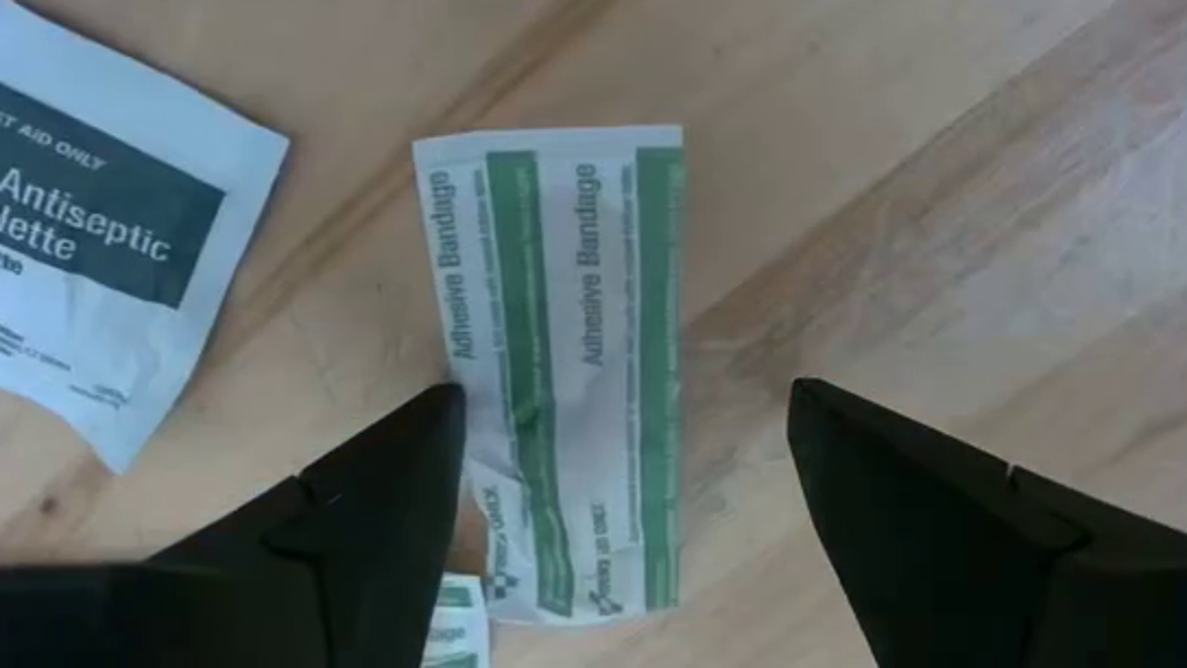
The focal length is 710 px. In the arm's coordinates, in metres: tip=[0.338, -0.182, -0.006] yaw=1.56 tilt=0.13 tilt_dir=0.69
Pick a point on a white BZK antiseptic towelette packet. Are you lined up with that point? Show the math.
White BZK antiseptic towelette packet: pixel (38, 210)
Where the gripper would land: (619, 406)
Offset right in the picture ≈ -0.075 m
Offset up in the picture ≈ 0.034 m
Picture right, in the arm's axes = (cos(yaw), sin(yaw)) = (cos(1.56), sin(1.56)) = (0.011, 1.000)
Picture up, in the arm's axes = (-sin(yaw), cos(yaw)) = (-1.000, 0.011)
Move = offset right · picture right + offset up · picture up = -0.075 · (0.011, 1.000) + 0.034 · (-1.000, 0.011) = (-0.035, -0.075) m
New position = tip + move = (0.338, -0.182) + (-0.035, -0.075) = (0.303, -0.257) m
Distance to move = √((-0.035)² + (-0.075)²) = 0.083 m
Lined up (within 0.02 m)? 0.083 ≥ 0.02, so no
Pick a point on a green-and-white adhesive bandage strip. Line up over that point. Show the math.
Green-and-white adhesive bandage strip: pixel (570, 339)
Where the gripper would land: (619, 406)
Offset right in the picture ≈ -0.008 m
Offset up in the picture ≈ 0.013 m
Picture right, in the arm's axes = (cos(yaw), sin(yaw)) = (cos(1.56), sin(1.56)) = (0.011, 1.000)
Picture up, in the arm's axes = (-sin(yaw), cos(yaw)) = (-1.000, 0.011)
Move = offset right · picture right + offset up · picture up = -0.008 · (0.011, 1.000) + 0.013 · (-1.000, 0.011) = (-0.013, -0.008) m
New position = tip + move = (0.338, -0.182) + (-0.013, -0.008) = (0.325, -0.190) m
Distance to move = √((-0.013)² + (-0.008)²) = 0.015 m
Lined up already (within 0.02 m)? 0.015 < 0.02, so yes
